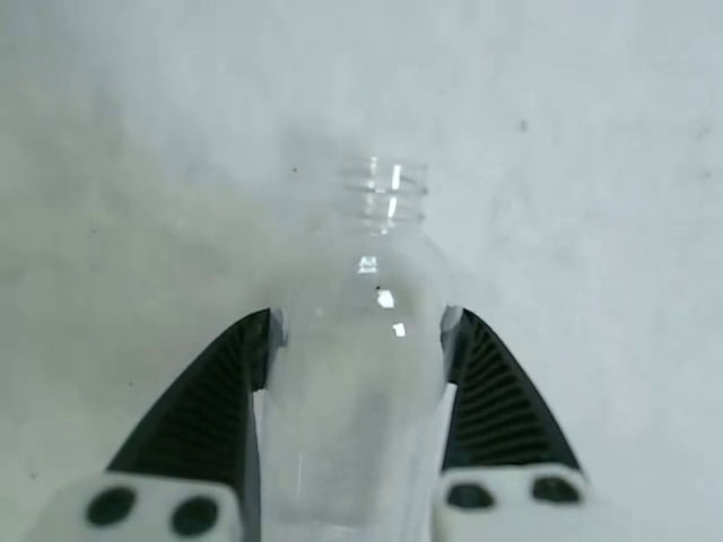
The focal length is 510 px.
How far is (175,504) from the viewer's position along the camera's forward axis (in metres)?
0.07

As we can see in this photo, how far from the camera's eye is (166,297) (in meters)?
0.14

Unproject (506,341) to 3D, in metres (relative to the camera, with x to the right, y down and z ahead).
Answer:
(0.042, 0.021, 0.141)

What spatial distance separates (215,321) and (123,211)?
3.6 cm

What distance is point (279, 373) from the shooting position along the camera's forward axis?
5.23 inches

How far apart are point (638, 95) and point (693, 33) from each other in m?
0.02

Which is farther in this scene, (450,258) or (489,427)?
(450,258)

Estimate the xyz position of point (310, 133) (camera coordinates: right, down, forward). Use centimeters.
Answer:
(-1.1, -3.3, 12.7)

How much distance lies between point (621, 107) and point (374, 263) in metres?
0.07

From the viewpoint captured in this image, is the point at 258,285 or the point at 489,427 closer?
the point at 489,427

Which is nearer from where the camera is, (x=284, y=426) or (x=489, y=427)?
(x=489, y=427)

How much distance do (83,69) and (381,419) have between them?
0.11m

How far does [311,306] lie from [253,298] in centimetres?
1.7

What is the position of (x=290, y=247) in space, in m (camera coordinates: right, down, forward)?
(-0.017, -0.005, 0.132)

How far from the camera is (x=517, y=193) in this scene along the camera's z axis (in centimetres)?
13.2

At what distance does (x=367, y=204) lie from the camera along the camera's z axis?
0.13 meters

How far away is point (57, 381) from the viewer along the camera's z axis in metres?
0.14

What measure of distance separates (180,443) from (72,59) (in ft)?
0.31

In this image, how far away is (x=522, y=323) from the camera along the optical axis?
14.0cm

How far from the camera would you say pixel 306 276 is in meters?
0.13

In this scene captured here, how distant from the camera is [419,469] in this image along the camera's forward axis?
0.14 metres
